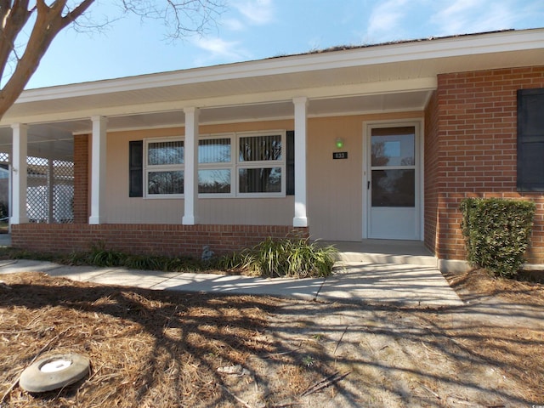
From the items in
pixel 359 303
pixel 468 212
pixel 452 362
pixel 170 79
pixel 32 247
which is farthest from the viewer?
pixel 32 247

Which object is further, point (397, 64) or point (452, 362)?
point (397, 64)

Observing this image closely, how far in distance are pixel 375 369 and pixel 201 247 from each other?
13.5 feet

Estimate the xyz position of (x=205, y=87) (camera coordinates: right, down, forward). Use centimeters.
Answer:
(-109, -192, 568)

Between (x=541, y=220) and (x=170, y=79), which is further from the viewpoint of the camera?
(x=170, y=79)

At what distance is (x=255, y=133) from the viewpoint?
7398 mm

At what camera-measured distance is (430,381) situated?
2.23 meters

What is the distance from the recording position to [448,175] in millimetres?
4883

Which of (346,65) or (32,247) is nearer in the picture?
(346,65)

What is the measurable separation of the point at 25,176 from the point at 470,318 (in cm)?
826

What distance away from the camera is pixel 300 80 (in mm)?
5367

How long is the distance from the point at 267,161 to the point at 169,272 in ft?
10.3

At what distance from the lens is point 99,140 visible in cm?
674

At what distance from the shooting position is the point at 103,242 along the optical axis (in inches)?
250

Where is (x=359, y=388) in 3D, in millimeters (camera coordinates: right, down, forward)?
(556, 1173, 2209)

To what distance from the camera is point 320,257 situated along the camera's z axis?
4922 mm

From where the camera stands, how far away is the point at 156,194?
8172 millimetres

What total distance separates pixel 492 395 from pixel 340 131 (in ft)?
18.0

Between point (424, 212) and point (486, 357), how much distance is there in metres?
4.20

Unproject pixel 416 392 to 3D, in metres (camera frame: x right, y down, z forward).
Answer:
(0.89, 1.16, 2.14)

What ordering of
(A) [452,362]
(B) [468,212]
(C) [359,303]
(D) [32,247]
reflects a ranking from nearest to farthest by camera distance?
(A) [452,362] → (C) [359,303] → (B) [468,212] → (D) [32,247]

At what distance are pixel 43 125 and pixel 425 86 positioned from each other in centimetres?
779

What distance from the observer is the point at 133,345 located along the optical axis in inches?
106
